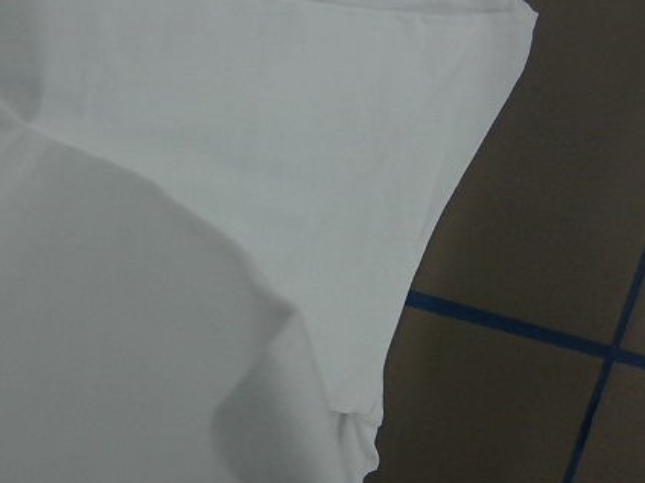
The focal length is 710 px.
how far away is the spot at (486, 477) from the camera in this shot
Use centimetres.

about 49 centimetres

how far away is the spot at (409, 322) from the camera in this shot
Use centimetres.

about 43 centimetres

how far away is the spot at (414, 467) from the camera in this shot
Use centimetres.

about 45 centimetres

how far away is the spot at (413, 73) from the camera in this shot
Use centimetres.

about 39 centimetres

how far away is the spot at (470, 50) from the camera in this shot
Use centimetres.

about 40 centimetres

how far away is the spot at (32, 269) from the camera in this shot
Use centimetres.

about 30 centimetres

